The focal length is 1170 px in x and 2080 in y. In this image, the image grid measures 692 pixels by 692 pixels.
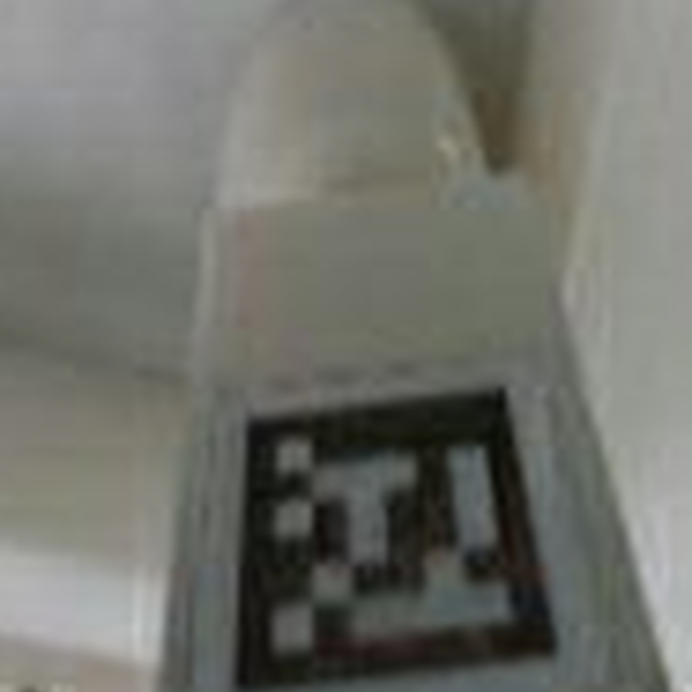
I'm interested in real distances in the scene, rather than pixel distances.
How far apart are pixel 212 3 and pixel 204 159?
11mm

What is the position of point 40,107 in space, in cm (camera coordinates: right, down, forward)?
(-3.6, -1.6, 13.6)

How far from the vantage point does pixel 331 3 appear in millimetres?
133

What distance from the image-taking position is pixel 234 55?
13.6cm

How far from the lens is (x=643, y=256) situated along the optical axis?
0.122 metres

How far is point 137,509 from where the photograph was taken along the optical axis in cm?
13.0

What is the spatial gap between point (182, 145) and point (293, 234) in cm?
3.9

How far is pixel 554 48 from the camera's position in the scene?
0.423 ft

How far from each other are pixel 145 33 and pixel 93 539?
1.31 inches

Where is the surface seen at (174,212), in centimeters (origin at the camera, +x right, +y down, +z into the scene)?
(-2.1, -0.9, 14.0)

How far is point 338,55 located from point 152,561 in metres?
0.037

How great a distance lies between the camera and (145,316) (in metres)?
0.143

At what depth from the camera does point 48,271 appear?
0.141m

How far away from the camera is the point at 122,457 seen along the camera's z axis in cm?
13.5

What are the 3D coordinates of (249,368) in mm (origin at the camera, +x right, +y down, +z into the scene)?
(-8, 1, 91)

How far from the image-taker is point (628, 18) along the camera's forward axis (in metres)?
0.114

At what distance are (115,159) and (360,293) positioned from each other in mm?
51

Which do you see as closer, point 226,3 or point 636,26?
point 636,26
